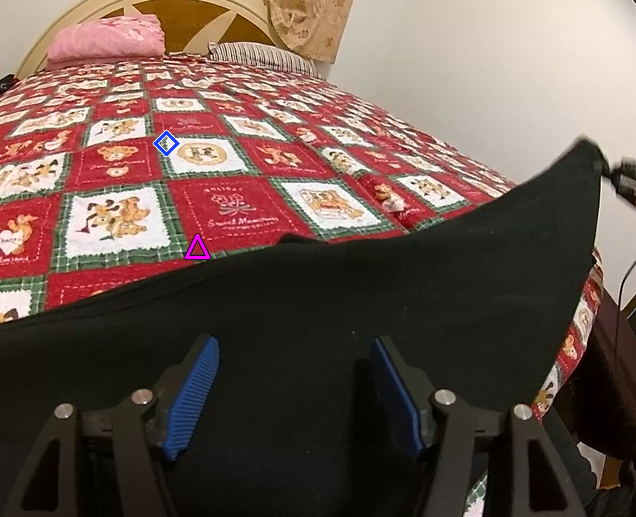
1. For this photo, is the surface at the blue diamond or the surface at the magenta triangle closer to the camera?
the surface at the magenta triangle
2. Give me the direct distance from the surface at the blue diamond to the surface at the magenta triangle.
166 millimetres
